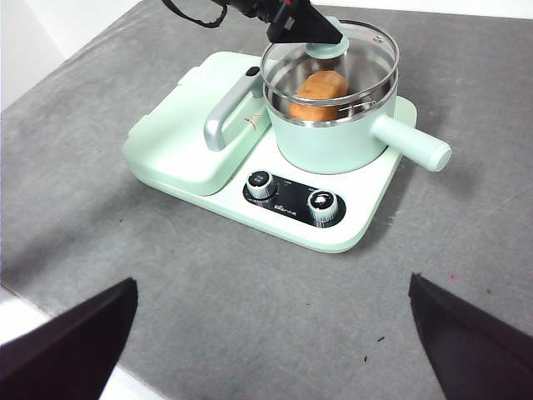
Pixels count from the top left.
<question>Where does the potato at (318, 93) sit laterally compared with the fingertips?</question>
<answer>Right: 52mm.</answer>
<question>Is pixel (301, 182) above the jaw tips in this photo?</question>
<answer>Yes.</answer>
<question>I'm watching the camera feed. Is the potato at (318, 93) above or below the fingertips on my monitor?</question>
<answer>Above.</answer>
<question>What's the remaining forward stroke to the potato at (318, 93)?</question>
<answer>About 340mm.</answer>
